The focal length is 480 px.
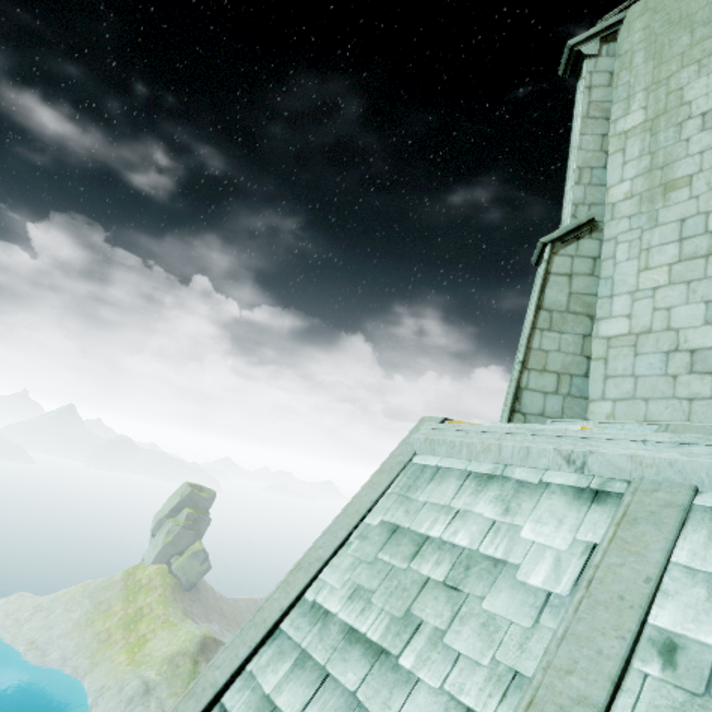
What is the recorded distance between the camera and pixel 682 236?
753 cm

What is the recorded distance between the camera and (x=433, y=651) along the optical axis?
187 inches

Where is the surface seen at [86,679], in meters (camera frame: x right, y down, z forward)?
(-36.24, 43.49, 62.30)

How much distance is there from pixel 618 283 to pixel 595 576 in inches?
211

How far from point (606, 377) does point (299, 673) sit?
20.2 feet

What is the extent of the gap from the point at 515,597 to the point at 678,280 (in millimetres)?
5433

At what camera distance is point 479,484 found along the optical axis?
641cm

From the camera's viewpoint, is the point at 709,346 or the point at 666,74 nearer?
the point at 709,346

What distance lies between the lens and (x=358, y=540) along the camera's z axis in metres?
6.87

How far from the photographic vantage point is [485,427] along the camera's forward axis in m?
7.21

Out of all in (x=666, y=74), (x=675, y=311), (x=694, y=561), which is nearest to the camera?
(x=694, y=561)

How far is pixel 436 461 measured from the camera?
291 inches

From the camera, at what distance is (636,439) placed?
5.41 metres

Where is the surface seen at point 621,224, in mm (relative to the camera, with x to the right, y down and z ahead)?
(4501, -2229, 8432)

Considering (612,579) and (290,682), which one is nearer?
(612,579)

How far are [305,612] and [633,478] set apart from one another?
14.0ft

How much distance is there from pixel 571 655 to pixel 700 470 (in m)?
2.15

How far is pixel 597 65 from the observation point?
9.61m

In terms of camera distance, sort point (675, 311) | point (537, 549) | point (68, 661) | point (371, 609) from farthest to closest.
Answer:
point (68, 661) > point (675, 311) > point (371, 609) > point (537, 549)

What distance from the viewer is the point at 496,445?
262 inches

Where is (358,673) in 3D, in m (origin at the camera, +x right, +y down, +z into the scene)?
(0.02, 3.34, 5.00)

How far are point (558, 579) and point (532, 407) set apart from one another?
3770 millimetres

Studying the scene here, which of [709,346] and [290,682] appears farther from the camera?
[709,346]
